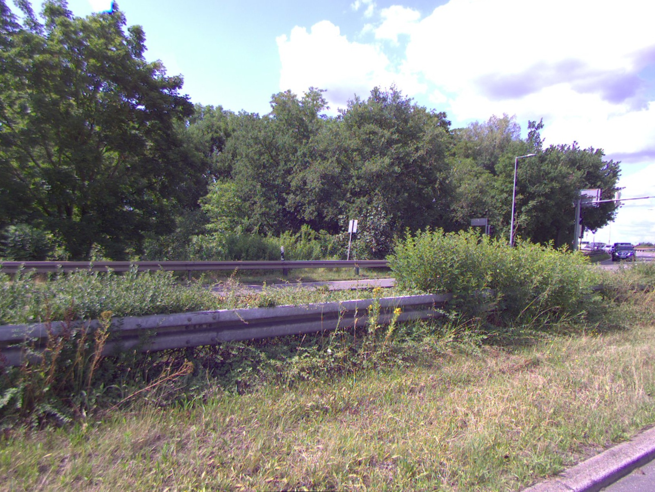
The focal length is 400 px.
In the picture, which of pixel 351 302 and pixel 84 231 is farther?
pixel 84 231

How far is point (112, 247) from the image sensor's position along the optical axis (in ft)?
48.6

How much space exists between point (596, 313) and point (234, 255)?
45.2ft

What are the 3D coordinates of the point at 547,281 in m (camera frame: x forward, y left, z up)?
(6.10, -3.23, -0.50)

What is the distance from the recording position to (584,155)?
1715 inches

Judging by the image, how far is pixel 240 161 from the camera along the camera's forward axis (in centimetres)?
3154

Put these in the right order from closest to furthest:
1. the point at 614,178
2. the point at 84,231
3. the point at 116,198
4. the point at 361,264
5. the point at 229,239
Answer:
the point at 84,231 < the point at 116,198 < the point at 229,239 < the point at 361,264 < the point at 614,178

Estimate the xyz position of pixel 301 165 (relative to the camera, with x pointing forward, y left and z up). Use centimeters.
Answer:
(2616, 175, 501)

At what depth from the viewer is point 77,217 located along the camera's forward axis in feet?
51.9

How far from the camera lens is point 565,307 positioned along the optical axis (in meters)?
6.43

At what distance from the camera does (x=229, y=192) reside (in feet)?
94.2

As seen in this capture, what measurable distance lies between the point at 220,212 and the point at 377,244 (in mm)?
13770

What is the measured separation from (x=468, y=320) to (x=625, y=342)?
234cm

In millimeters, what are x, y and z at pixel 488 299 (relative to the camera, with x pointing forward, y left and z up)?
(5248, -2052, -649)

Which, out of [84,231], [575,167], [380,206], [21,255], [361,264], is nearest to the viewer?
[21,255]

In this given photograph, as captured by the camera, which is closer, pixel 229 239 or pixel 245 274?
pixel 245 274

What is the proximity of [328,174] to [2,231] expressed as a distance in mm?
15953

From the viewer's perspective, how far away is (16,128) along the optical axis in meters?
12.1

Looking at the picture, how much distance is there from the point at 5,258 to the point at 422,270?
13012 millimetres

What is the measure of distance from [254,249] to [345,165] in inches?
385

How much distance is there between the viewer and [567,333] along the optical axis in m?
5.83

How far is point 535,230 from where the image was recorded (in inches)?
1887

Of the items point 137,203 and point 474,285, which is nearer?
point 474,285
